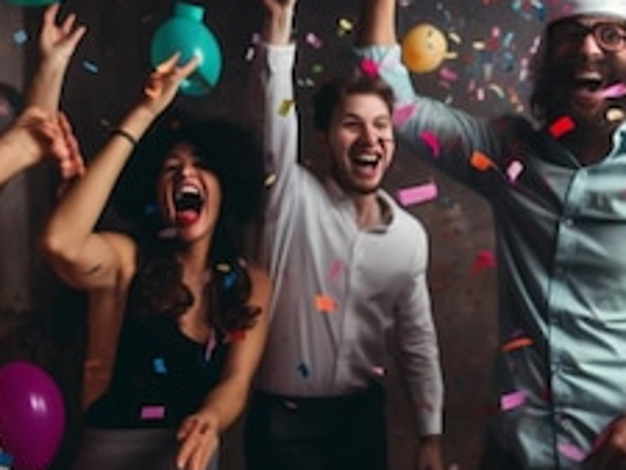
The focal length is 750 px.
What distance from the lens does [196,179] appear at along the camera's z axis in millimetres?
2500

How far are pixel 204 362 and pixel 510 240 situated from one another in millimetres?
947

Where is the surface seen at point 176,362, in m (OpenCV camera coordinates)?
(-0.36, 0.35, 2.29)

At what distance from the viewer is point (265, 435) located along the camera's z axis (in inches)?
96.1

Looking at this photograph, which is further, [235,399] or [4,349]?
[4,349]

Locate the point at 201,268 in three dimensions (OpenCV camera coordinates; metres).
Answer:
(-0.31, 0.10, 2.45)

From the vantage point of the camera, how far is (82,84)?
12.3 ft

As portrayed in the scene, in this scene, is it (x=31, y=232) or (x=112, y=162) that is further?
(x=31, y=232)

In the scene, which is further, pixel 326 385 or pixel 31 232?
pixel 31 232

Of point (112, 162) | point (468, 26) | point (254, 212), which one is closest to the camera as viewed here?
point (112, 162)

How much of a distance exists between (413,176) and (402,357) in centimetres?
117

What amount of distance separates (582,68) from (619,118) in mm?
182

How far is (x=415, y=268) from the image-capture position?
2496 millimetres

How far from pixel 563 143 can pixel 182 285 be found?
119cm

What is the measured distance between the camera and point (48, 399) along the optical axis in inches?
99.0

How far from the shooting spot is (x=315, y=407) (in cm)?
244

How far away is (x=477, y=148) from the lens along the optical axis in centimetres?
216

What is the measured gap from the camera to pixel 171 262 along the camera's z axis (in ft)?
7.89

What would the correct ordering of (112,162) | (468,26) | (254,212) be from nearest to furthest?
(112,162) < (254,212) < (468,26)

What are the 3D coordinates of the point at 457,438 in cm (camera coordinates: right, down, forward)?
(68, 93, 346)

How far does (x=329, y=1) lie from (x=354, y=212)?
134 cm

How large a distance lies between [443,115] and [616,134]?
1.79 feet

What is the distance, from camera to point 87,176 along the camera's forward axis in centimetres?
213
